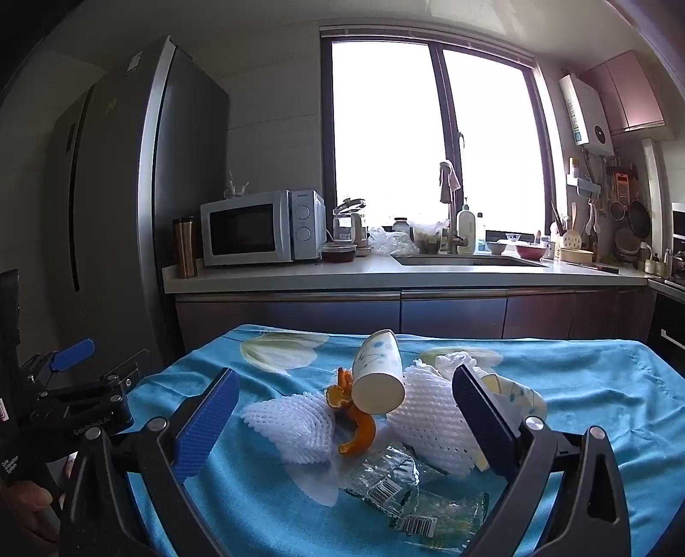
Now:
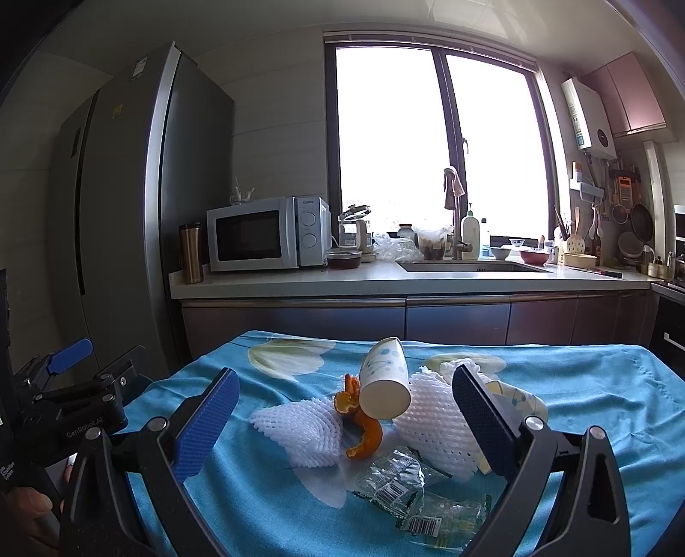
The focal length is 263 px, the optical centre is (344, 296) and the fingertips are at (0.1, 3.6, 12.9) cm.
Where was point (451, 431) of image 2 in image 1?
[447, 427]
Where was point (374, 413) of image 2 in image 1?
[367, 408]
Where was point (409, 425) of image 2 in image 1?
[403, 420]
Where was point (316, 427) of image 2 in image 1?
[307, 422]
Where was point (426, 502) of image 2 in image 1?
[421, 501]
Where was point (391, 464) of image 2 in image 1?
[384, 460]
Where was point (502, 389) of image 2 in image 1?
[500, 384]
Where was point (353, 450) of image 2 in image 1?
[346, 445]
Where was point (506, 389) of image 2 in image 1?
[503, 384]
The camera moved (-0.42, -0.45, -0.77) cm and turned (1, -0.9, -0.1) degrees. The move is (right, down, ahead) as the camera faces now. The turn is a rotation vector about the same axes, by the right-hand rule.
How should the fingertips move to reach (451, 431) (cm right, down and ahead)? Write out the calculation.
In image 1: (447, 427)
Lens distortion: too large to triangulate
Depth by eye ≈ 19.7 cm
Right of the camera ≈ 9.5 cm
Down from the camera ≈ 11.9 cm
From the fingertips = (right, down, depth) - fingertips = (9.5, 11.9, 19.7) - (0.1, 3.6, 12.9) = (9.4, 8.3, 6.8) cm
Would closing now pinch that exact spot? no
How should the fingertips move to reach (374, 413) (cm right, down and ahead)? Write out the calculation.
In image 1: (367, 408)
Lens distortion: small
Without the rotation = (367, 408) rotated by (-1, 0.9, 0.1) degrees = (371, 414)
Disparity in x = 371 - 374 = -3 px, too small to triangulate
Depth by eye ≈ 25.0 cm
Right of the camera ≈ 3.1 cm
Down from the camera ≈ 12.0 cm
From the fingertips = (right, down, depth) - fingertips = (3.1, 12.0, 25.0) - (0.1, 3.6, 12.9) = (3.0, 8.4, 12.1) cm
Would closing now pinch that exact spot? no
